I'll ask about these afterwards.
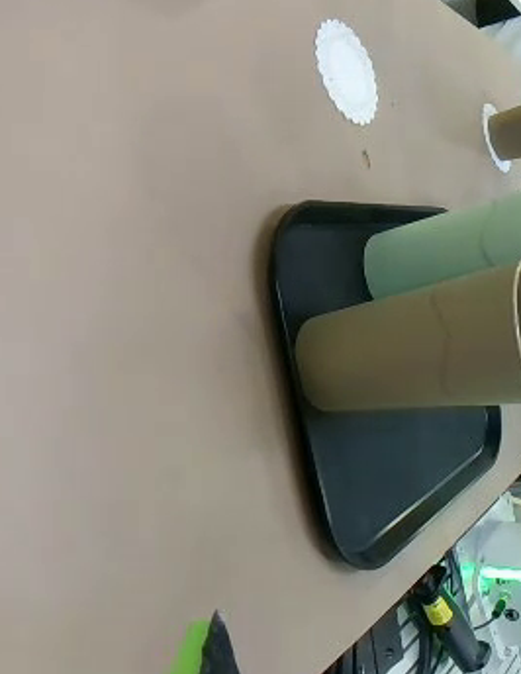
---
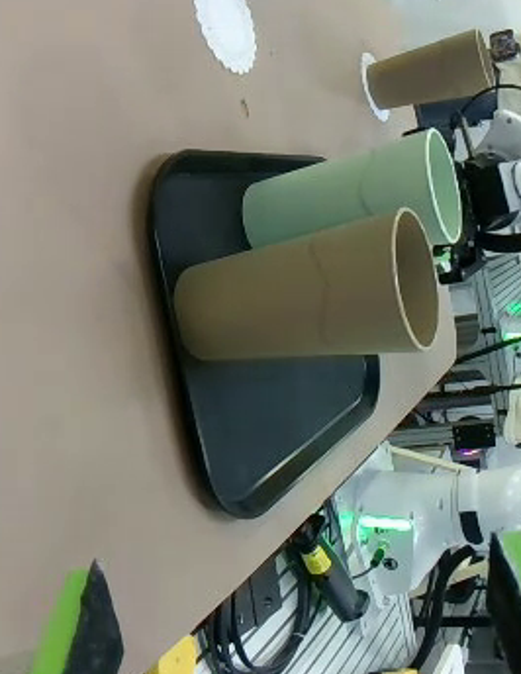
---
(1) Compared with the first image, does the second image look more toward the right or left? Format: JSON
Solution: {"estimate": "right"}
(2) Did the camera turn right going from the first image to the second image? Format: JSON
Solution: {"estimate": "yes"}
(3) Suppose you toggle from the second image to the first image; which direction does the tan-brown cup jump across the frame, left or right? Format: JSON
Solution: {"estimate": "right"}
